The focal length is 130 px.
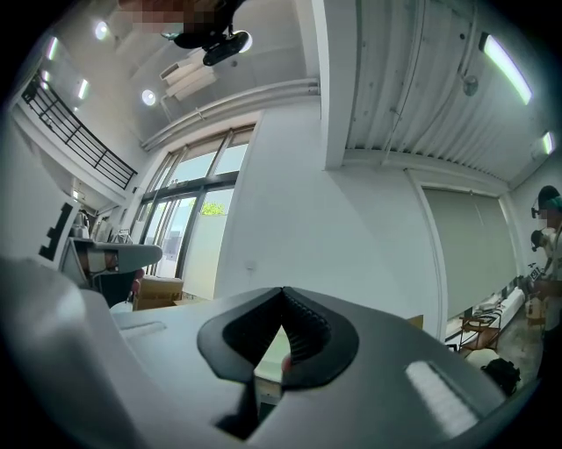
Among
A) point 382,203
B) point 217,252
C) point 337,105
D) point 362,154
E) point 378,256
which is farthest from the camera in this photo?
point 217,252

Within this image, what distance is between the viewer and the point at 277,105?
2.487 meters

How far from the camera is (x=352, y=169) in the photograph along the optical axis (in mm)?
1418

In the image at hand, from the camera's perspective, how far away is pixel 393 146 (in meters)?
1.233

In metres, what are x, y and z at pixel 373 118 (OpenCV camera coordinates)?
(0.953, -1.091, 1.011)

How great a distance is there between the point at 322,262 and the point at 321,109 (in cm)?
157.1

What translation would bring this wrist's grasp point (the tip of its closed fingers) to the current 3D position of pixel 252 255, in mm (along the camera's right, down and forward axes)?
(-287, 269, 1157)

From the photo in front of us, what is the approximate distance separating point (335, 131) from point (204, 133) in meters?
3.732

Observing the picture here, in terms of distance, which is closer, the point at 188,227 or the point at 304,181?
the point at 304,181

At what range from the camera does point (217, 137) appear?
3.079 metres

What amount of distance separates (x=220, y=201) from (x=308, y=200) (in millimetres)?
1489

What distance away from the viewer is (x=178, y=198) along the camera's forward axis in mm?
2329

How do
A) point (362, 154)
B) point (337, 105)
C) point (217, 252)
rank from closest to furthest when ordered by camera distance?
1. point (337, 105)
2. point (362, 154)
3. point (217, 252)

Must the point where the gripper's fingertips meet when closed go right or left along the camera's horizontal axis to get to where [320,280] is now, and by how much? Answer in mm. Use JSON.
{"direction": "right", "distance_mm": 336}

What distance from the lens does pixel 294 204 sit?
1.381 meters

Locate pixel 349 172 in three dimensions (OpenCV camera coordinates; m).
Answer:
(0.782, -0.595, 1.412)

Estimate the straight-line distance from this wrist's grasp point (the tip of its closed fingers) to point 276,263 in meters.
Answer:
1.132

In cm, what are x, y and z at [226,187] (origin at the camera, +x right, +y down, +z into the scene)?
(-94.8, -61.0, 213.3)

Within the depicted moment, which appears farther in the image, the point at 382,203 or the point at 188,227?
the point at 188,227

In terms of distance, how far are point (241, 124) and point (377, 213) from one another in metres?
3.533

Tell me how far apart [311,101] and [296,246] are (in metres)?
3.176

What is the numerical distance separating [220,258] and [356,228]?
1.402 meters

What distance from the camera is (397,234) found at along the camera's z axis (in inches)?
41.57

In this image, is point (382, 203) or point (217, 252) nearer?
point (382, 203)

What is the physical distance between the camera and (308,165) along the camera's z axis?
5.106ft

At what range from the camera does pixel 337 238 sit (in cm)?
116.4

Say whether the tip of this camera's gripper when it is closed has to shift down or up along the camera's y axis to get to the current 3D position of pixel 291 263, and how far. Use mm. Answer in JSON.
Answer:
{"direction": "down", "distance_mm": 315}
